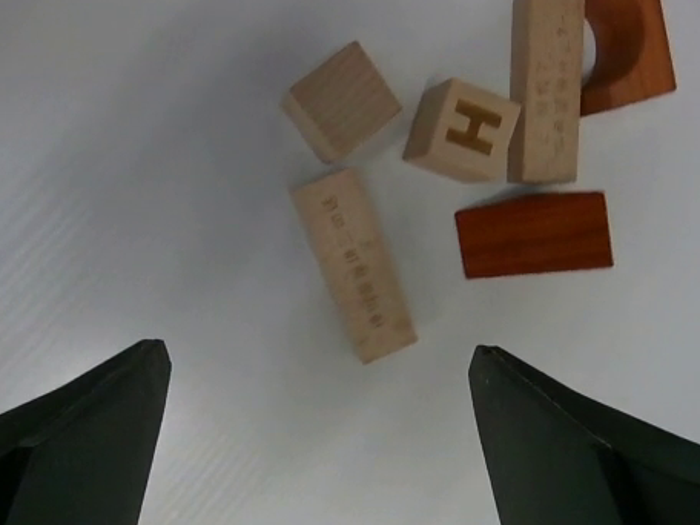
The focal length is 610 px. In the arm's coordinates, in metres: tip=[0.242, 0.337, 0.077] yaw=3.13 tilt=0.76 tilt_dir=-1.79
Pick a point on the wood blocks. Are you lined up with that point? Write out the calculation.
Wood blocks: pixel (464, 131)
Going straight down, the gripper lands at: (269, 307)
Gap right in the picture ≈ 0.067 m
Gap up in the picture ≈ 0.066 m
Picture right, in the arm's axes = (cos(yaw), sin(yaw)) = (cos(3.13), sin(3.13)) = (-1.000, 0.012)
Picture up, in the arm's axes = (-sin(yaw), cos(yaw)) = (-0.012, -1.000)
Move = gap right × picture right + gap up × picture up = 0.067 × (-1.000, 0.012) + 0.066 × (-0.012, -1.000) = (-0.068, -0.065) m
New position = tip + move = (0.242, 0.337) + (-0.068, -0.065) = (0.174, 0.272) m
Length of the move = √((-0.068)² + (-0.065)²) = 0.094 m
Lined up (within 0.02 m)? 0.094 ≥ 0.02, so no
